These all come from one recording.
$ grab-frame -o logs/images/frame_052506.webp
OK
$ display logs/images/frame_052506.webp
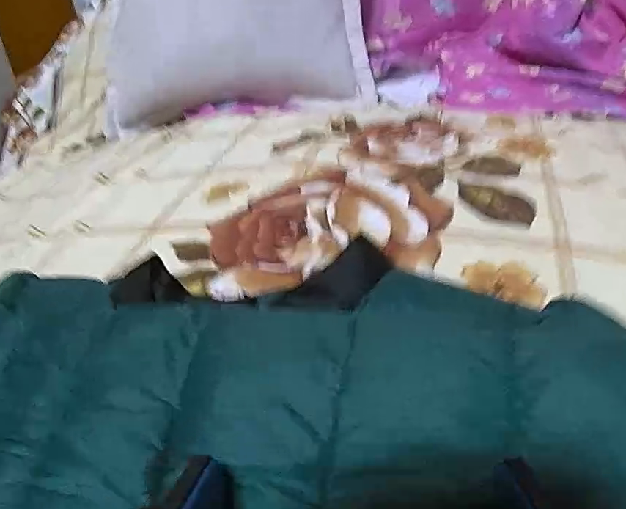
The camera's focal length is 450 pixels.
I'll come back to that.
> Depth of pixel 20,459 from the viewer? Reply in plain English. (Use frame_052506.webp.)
The z-distance from the camera to pixel 20,459 is 13.9 centimetres.
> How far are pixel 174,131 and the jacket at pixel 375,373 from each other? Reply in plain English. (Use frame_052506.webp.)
The distance separating pixel 174,131 and the jacket at pixel 375,373 is roughly 49.8 centimetres.
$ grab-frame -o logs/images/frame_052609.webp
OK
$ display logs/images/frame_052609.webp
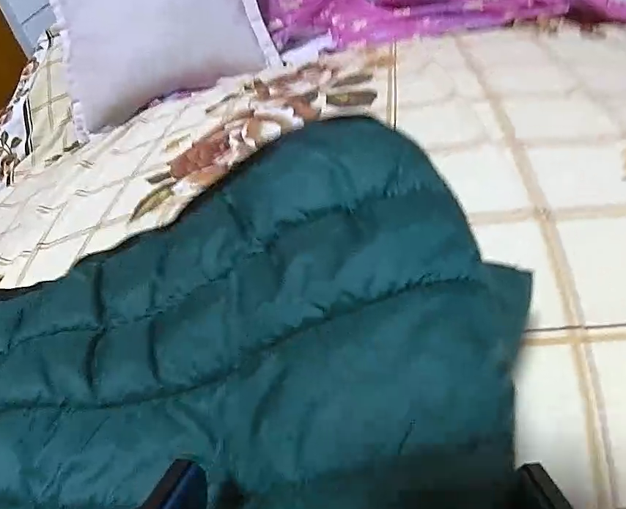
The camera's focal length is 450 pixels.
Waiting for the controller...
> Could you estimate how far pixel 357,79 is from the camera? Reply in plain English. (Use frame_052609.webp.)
Pixel 357,79 has a depth from the camera of 52.1 centimetres.
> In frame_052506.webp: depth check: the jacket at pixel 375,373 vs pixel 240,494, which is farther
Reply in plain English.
Of the two, the jacket at pixel 375,373 and pixel 240,494, the farther is the jacket at pixel 375,373.
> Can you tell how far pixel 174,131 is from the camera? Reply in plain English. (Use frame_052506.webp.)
From the lens, pixel 174,131 is about 55.1 centimetres away.
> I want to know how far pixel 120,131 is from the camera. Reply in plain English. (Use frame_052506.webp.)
From the lens, pixel 120,131 is about 65.1 centimetres away.
